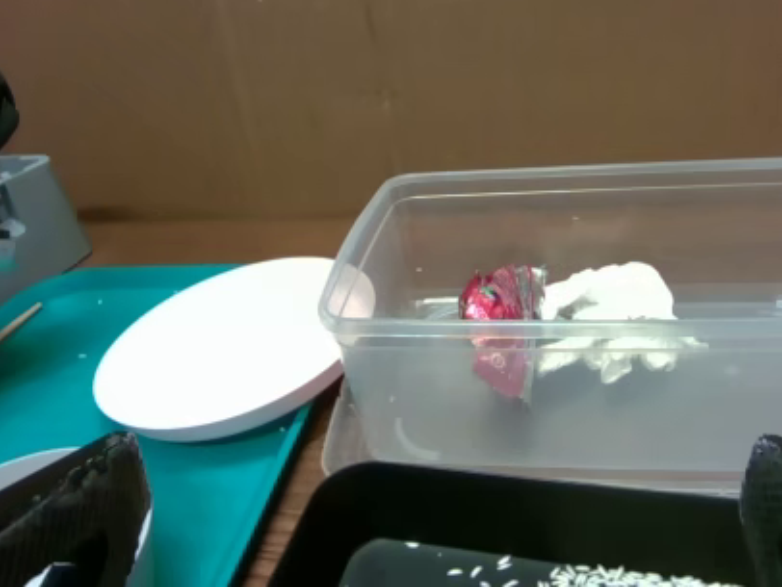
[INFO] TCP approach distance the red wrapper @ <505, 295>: 28 cm
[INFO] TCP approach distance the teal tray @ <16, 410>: 25 cm
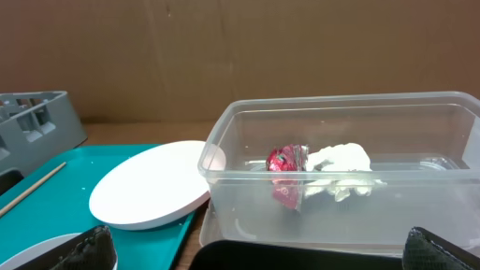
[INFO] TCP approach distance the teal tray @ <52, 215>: 25 cm
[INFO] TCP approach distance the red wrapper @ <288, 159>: 28 cm
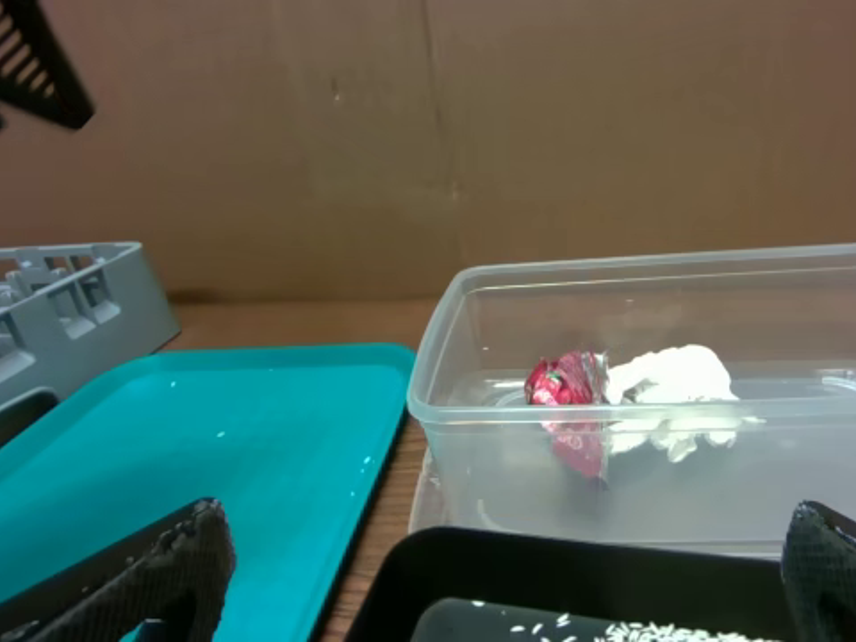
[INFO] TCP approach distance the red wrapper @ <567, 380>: 27 cm
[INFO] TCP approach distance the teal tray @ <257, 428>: 30 cm
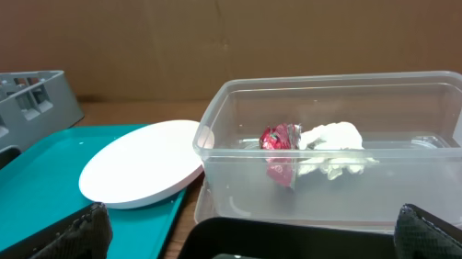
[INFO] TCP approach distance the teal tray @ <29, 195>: 25 cm
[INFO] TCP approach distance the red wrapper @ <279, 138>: 28 cm
